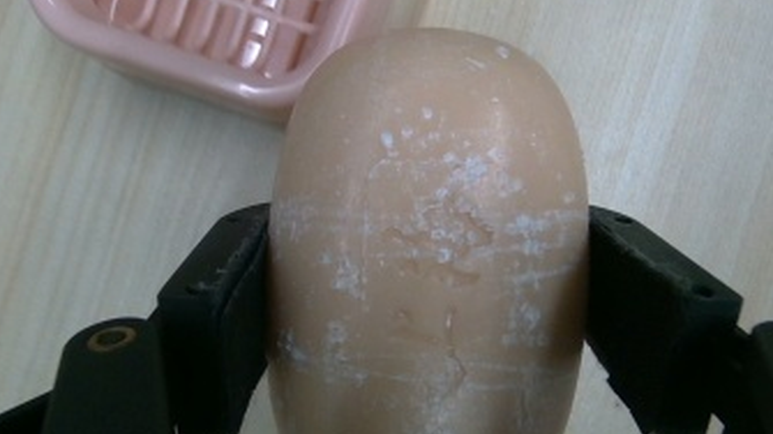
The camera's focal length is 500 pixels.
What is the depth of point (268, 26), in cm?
11.8
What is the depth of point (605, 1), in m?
0.151
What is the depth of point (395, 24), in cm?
15.1
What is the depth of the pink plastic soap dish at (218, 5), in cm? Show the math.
True size: about 7.9 cm
Opposite edges: (49, 24), (372, 24)
Size in pixels = 372 - 49 = 323 px
Distance = focal length * true size / size in pixels = 500 * 7.9 / 323 = 12.2 cm
